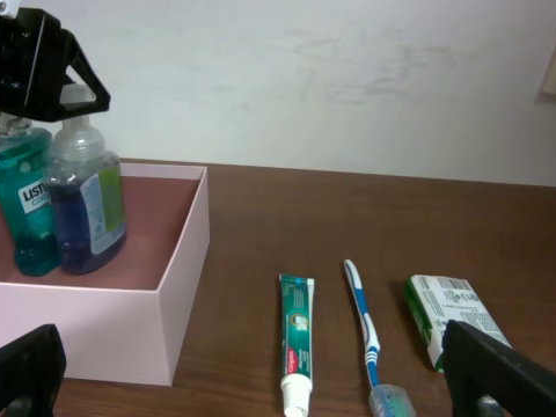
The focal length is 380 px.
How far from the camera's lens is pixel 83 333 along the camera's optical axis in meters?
0.24

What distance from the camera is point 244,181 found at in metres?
0.58

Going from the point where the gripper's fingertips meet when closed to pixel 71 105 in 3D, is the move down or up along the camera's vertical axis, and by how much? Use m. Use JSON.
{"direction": "up", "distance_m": 0.114}

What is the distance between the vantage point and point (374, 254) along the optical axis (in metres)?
0.43

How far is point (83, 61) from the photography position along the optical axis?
0.27 m

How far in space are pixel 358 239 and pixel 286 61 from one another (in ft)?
0.92

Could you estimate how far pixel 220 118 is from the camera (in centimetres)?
59.7

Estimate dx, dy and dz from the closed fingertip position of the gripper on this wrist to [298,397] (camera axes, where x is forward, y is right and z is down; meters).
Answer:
(0.158, 0.022, 0.092)

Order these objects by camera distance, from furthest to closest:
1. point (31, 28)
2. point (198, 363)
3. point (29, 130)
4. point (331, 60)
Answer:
point (331, 60) → point (29, 130) → point (198, 363) → point (31, 28)

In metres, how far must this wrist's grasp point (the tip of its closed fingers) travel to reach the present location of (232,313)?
0.25

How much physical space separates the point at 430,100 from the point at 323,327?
1.313 ft

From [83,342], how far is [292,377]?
145 millimetres

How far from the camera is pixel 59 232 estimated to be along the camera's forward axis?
332 mm

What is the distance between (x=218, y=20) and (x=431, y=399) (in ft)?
1.68

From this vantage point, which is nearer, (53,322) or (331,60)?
(53,322)

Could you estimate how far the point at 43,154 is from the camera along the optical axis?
0.32 meters

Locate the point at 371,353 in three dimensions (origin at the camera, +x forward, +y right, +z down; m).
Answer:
(0.299, 0.072, 0.113)

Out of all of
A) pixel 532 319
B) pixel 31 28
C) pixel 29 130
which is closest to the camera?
pixel 31 28

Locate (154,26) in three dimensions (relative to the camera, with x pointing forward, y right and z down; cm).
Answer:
(53.2, -18.0, -26.7)

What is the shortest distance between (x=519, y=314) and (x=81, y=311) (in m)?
0.38

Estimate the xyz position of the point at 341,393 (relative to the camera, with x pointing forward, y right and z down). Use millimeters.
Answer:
(277, 45, 134)

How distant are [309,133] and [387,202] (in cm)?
16.1

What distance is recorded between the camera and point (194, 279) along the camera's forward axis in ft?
1.11

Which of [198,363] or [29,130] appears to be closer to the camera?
[198,363]

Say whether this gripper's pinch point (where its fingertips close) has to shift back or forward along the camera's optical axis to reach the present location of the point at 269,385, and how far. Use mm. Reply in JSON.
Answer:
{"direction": "forward", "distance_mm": 184}

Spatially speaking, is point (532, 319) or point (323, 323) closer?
point (323, 323)

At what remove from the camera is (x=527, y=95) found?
0.56 m
